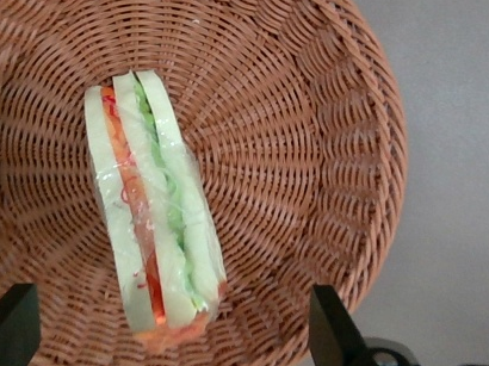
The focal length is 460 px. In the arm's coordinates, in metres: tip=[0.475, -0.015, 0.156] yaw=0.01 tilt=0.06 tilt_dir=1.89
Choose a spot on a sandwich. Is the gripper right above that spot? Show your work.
Sandwich: pixel (153, 205)
Where the gripper would land: (187, 242)
Offset right in the picture ≈ -0.018 m
Offset up in the picture ≈ 0.015 m
Picture right, in the arm's axes = (cos(yaw), sin(yaw)) = (cos(0.01), sin(0.01)) = (1.000, 0.010)
Picture up, in the arm's axes = (-sin(yaw), cos(yaw)) = (-0.010, 1.000)
Move = offset right × picture right + offset up × picture up = -0.018 × (1.000, 0.010) + 0.015 × (-0.010, 1.000) = (-0.018, 0.015) m
Target = tip + move = (0.475, -0.015) + (-0.018, 0.015) = (0.457, 0.000) m
Distance to move = √((-0.018)² + 0.015²) = 0.023 m
Lined up (within 0.02 m)? 0.023 ≥ 0.02, so no
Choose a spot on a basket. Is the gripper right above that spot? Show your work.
Basket: pixel (304, 91)
Where the gripper would land: (187, 242)
Offset right in the picture ≈ 0.072 m
Offset up in the picture ≈ 0.070 m
Picture right, in the arm's axes = (cos(yaw), sin(yaw)) = (cos(0.01), sin(0.01)) = (1.000, 0.010)
Picture up, in the arm's axes = (-sin(yaw), cos(yaw)) = (-0.010, 1.000)
Move = offset right × picture right + offset up × picture up = 0.072 × (1.000, 0.010) + 0.070 × (-0.010, 1.000) = (0.071, 0.071) m
Target = tip + move = (0.475, -0.015) + (0.071, 0.071) = (0.546, 0.056) m
Distance to move = √(0.071² + 0.071²) = 0.100 m
Lined up (within 0.02 m)? 0.100 ≥ 0.02, so no
